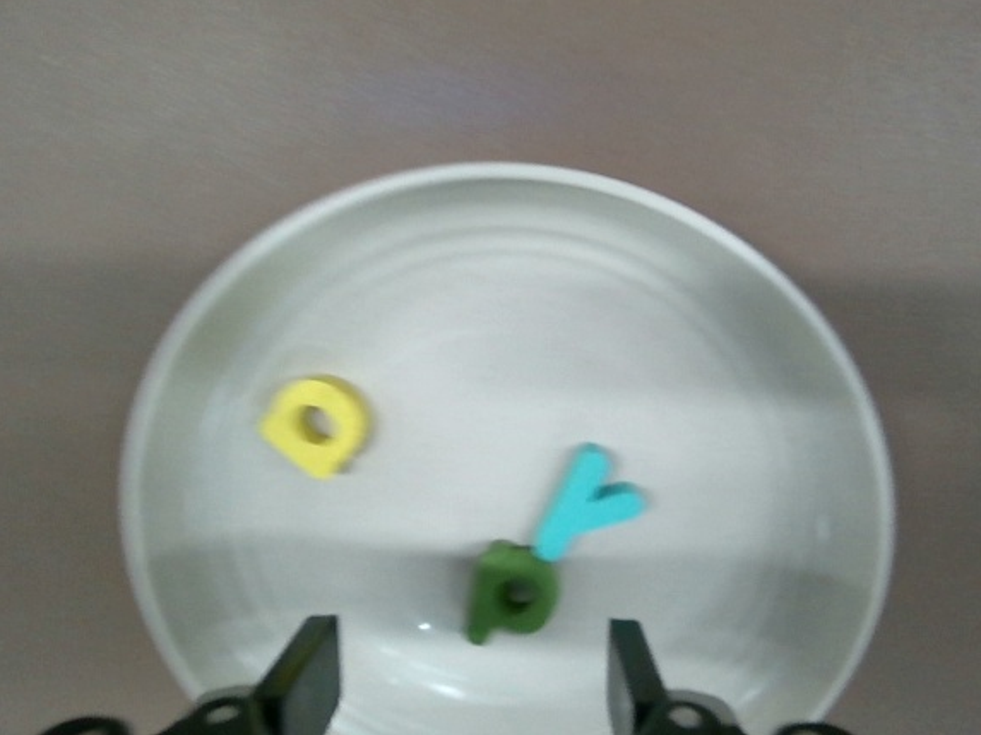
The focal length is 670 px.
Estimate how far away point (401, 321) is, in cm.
17.3
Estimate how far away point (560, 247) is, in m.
0.16
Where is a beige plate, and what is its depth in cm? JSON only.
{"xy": [483, 285], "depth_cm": 16.9}
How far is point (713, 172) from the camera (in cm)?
16.6
